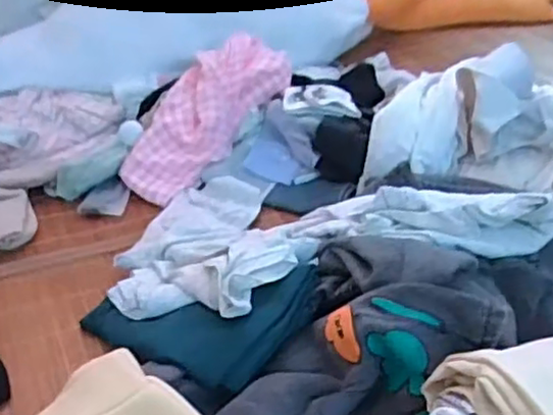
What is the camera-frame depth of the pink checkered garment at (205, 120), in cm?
92.6
